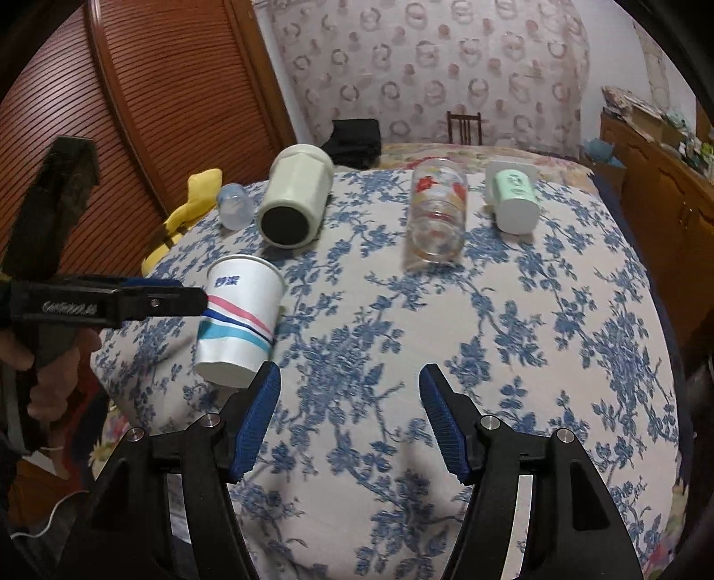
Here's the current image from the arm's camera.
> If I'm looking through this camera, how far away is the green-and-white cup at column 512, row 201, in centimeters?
21.3 cm
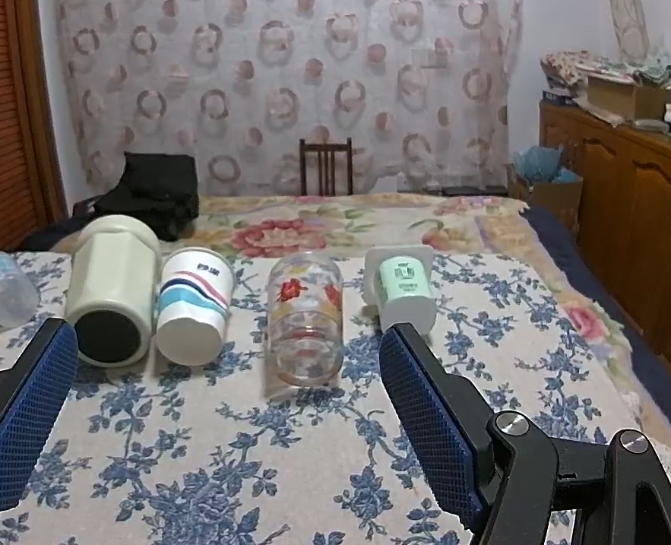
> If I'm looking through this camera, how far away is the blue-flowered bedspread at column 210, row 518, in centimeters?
22.7 cm
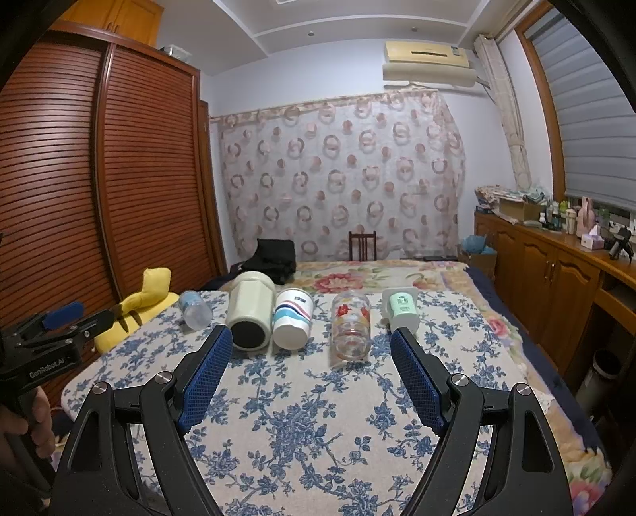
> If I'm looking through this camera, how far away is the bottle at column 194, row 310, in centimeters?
40.9 cm
